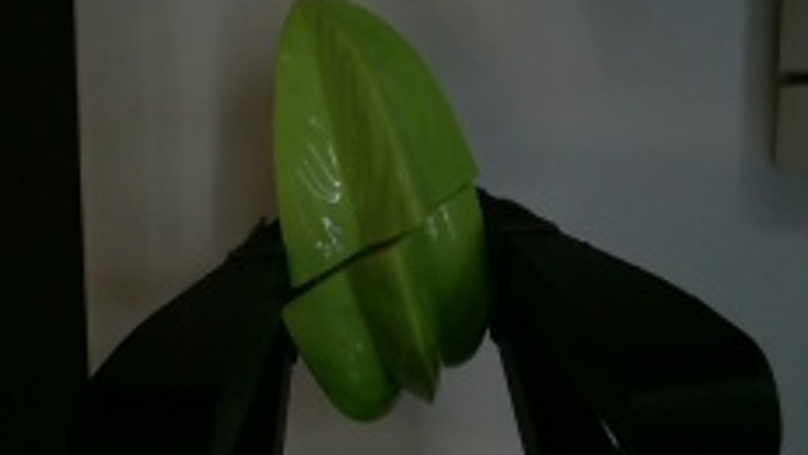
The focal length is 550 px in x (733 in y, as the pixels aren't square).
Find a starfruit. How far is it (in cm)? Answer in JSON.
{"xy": [369, 204], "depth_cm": 10.5}
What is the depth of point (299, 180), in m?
0.107
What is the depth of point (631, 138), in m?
0.184
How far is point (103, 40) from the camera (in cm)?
16.7
